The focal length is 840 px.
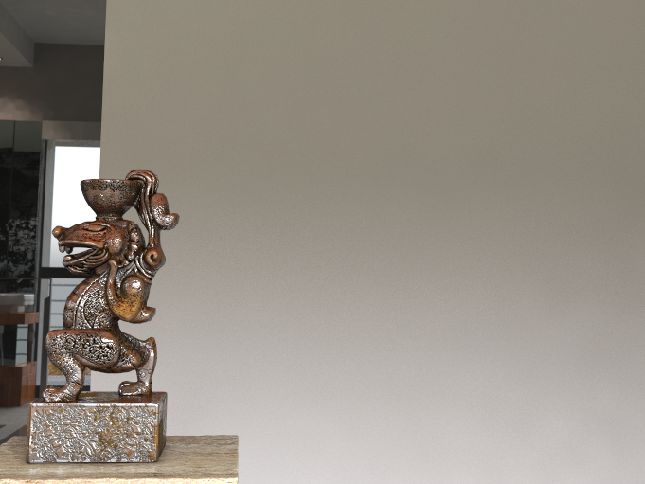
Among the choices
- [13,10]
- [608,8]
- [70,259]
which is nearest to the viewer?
[70,259]

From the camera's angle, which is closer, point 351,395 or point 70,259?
point 70,259

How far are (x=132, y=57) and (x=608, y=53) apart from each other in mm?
1651

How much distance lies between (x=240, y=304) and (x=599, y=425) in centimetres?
126

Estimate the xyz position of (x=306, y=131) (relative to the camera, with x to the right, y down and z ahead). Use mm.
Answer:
(-54, -373, 2813)

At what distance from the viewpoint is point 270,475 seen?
274cm

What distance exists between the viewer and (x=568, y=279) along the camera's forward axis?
2.87m

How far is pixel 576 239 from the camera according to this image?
9.45 feet

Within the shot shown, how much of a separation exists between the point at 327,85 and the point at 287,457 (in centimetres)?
123

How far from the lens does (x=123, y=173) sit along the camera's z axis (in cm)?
275

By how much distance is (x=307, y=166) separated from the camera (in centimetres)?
281

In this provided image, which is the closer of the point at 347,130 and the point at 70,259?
the point at 70,259

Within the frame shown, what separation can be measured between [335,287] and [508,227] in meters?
0.62

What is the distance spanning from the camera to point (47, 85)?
8.99ft

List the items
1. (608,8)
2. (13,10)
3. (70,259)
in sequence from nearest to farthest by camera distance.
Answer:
(70,259) → (13,10) → (608,8)

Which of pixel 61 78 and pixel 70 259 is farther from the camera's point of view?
pixel 61 78

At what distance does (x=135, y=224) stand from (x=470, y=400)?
6.28 feet

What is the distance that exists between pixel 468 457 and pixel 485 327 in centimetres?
43

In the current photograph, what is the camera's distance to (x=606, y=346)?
2.87 meters

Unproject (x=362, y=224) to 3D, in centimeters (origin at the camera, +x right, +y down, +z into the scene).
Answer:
(13, -6, 281)

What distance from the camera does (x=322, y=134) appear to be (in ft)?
9.24

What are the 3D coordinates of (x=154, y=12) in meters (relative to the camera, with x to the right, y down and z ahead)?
(-0.56, -0.77, 2.79)

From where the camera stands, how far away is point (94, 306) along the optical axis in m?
1.10
